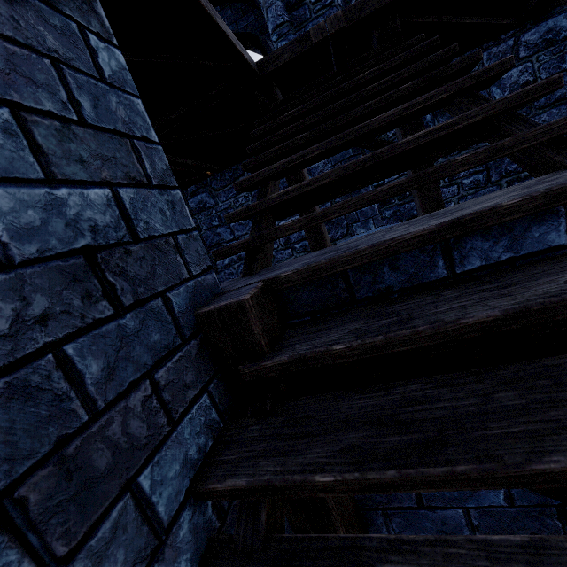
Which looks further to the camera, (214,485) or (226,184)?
(226,184)

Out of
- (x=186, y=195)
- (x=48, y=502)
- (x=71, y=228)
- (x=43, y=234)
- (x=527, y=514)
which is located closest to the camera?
(x=48, y=502)

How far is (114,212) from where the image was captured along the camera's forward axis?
88cm

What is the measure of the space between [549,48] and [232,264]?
7.04m

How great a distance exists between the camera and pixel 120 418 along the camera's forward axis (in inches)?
28.0

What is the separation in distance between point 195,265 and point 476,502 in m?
1.68

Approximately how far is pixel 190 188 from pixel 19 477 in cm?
712

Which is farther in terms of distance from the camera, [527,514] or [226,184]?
[226,184]

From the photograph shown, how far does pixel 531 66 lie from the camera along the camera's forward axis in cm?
476

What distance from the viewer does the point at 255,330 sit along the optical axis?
102 cm

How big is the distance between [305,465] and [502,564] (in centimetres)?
44

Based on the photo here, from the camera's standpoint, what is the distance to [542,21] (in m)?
4.57

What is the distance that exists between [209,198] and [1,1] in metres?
6.32

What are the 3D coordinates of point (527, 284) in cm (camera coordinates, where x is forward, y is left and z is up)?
(85, -73, 0)

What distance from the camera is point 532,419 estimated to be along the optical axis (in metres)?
0.65

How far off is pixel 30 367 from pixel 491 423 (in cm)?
103

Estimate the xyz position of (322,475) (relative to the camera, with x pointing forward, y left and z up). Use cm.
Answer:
(71, -10, -48)

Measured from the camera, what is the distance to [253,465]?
0.82m

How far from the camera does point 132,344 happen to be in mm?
804

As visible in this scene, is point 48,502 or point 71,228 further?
point 71,228

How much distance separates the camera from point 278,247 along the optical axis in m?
6.75

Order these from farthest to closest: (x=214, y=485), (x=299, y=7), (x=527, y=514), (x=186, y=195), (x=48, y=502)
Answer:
1. (x=186, y=195)
2. (x=299, y=7)
3. (x=527, y=514)
4. (x=214, y=485)
5. (x=48, y=502)

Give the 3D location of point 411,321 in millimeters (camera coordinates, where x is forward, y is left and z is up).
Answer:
(898, -405, -119)
